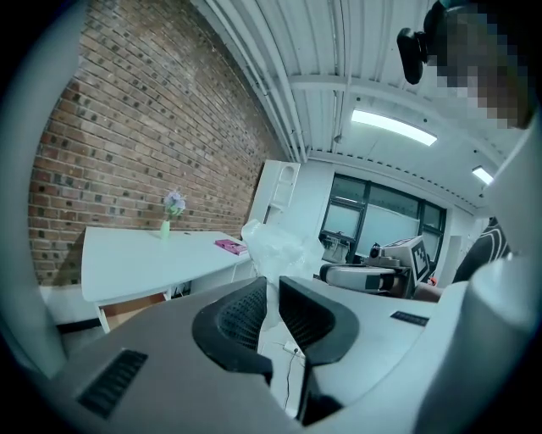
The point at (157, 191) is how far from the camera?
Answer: The depth is 77.4cm.
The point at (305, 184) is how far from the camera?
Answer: The depth is 318.4cm.
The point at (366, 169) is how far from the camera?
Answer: The depth is 265.4cm.
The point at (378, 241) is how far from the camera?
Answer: The depth is 273.8cm.
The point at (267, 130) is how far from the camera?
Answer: The depth is 195.0cm.
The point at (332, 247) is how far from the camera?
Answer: The depth is 305.7cm.
